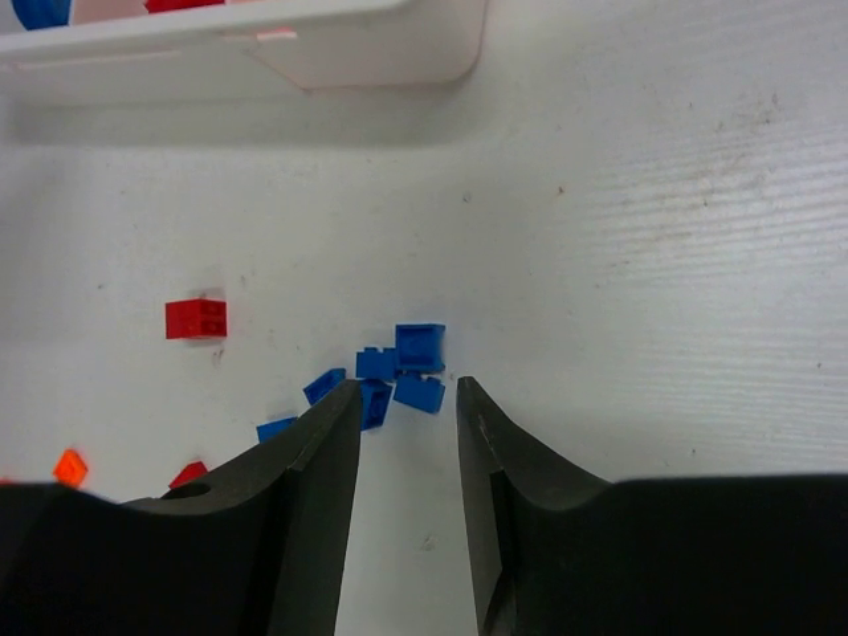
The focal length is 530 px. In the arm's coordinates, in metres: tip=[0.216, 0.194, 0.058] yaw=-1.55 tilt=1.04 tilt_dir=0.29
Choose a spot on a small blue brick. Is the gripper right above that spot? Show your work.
Small blue brick: pixel (416, 343)
Spot straight below the gripper: (453, 387)
Offset right in the image ≈ -0.012 m
Offset up in the image ≈ 0.015 m
Image right, in the arm's axes = (cos(yaw), sin(yaw)) = (cos(-1.55), sin(-1.55)) = (0.021, -1.000)
Image up, in the arm's axes = (-sin(yaw), cos(yaw)) = (1.000, 0.021)
Move = offset right × image right + offset up × image up = -0.012 × (0.021, -1.000) + 0.015 × (1.000, 0.021) = (0.015, 0.012) m
Goal = tip + move = (0.216, 0.194) + (0.015, 0.012) = (0.231, 0.206) m
Distance to move = √(0.015² + 0.012²) = 0.019 m
Lined up (within 0.02 m)? 0.019 < 0.02, so yes
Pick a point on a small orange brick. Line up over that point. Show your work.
Small orange brick: pixel (72, 469)
Spot straight below the gripper: (453, 387)
Offset right in the image ≈ -0.205 m
Offset up in the image ≈ -0.042 m
Image right, in the arm's axes = (cos(yaw), sin(yaw)) = (cos(-1.55), sin(-1.55)) = (0.021, -1.000)
Image up, in the arm's axes = (-sin(yaw), cos(yaw)) = (1.000, 0.021)
Move = offset right × image right + offset up × image up = -0.205 × (0.021, -1.000) + (-0.042) × (1.000, 0.021) = (-0.046, 0.204) m
Goal = tip + move = (0.216, 0.194) + (-0.046, 0.204) = (0.170, 0.398) m
Distance to move = √((-0.046)² + 0.204²) = 0.209 m
Lined up already (within 0.02 m)? 0.209 ≥ 0.02, so no
